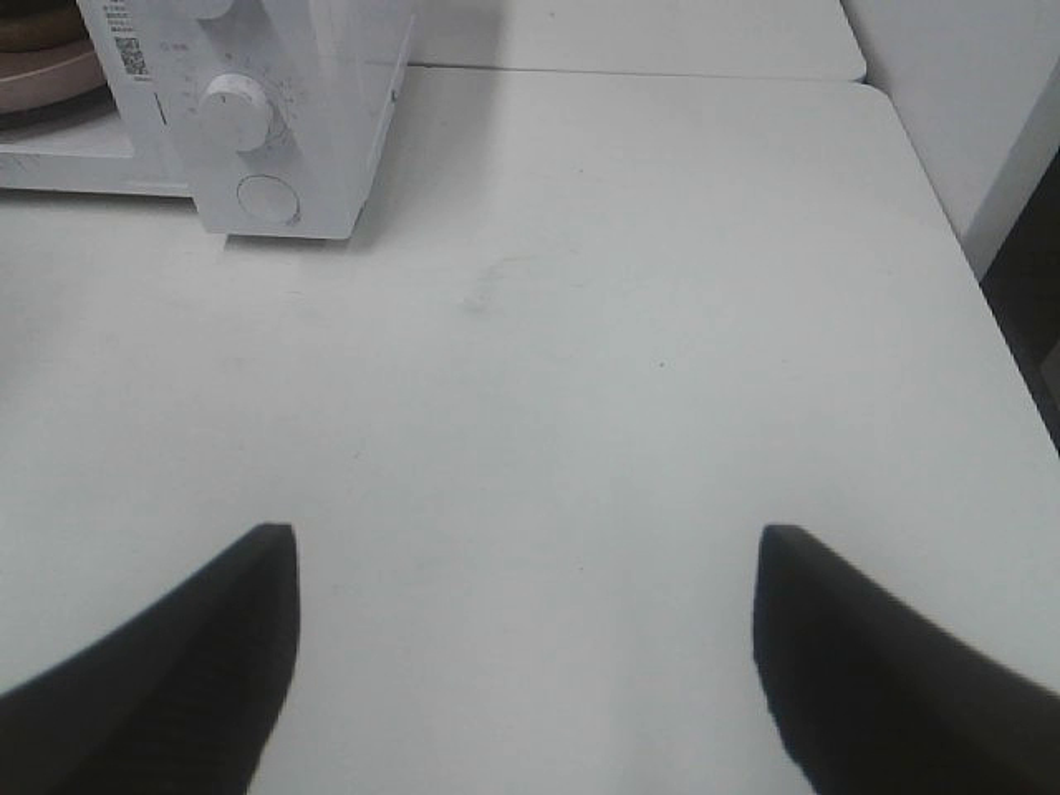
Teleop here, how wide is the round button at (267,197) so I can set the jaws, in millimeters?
about 36 mm
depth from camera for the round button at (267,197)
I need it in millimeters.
about 497 mm
